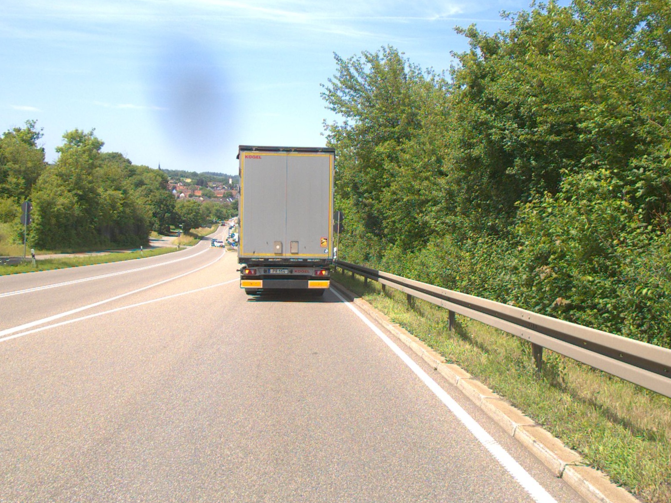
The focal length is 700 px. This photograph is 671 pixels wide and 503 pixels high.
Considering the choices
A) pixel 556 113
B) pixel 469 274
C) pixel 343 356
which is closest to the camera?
pixel 343 356

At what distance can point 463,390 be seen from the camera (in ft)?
24.4

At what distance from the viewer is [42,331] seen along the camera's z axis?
1165 cm

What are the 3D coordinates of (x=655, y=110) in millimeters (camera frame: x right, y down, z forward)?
(4506, -1896, 9914)

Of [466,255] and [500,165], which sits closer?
[500,165]

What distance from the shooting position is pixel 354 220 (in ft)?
152

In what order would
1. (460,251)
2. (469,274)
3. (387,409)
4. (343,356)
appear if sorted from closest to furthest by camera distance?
(387,409), (343,356), (469,274), (460,251)

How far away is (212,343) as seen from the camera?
34.9 ft

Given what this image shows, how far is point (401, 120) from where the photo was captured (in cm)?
3141

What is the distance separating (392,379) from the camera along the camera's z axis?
26.6 ft

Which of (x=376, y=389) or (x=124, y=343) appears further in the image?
(x=124, y=343)

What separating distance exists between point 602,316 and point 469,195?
10333 millimetres

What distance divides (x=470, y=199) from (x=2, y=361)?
13816 millimetres

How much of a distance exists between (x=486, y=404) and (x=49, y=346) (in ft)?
21.3

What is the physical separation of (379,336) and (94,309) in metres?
7.16

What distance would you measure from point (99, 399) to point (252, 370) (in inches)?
83.4

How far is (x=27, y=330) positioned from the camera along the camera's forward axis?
11771 millimetres

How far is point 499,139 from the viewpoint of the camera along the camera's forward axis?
16.8m

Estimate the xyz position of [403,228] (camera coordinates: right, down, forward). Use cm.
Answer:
(308, -101, 3169)

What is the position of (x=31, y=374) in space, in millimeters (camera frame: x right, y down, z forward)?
(-3514, 1357, 8040)

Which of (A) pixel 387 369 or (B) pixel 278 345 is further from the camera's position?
(B) pixel 278 345

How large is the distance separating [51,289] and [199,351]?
1384 centimetres

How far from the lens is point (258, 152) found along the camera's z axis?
18.3 m
